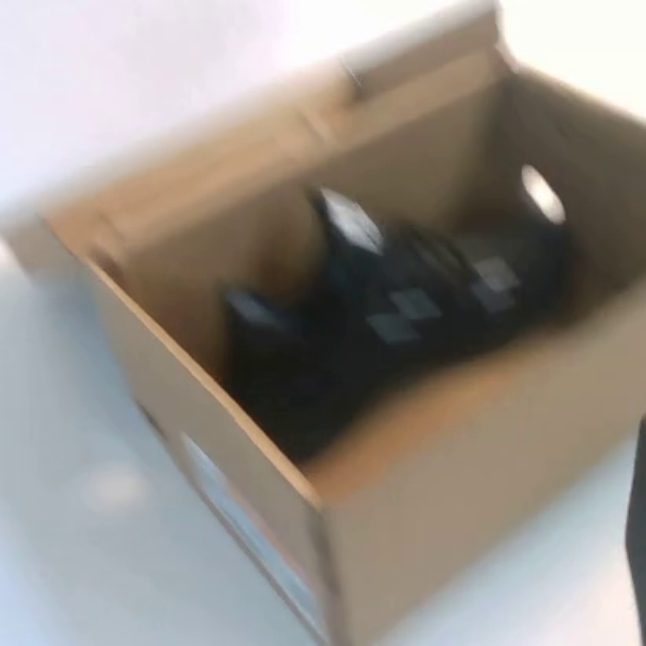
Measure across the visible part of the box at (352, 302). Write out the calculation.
Real size ≈ 34.1 cm
Edge pixels: (169, 447), (602, 105)
Apparent size = √((602 - 169)² + (447 - 105)²) = 552 px
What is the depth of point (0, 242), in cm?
75.2
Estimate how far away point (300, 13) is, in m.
0.819
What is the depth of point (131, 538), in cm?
56.3
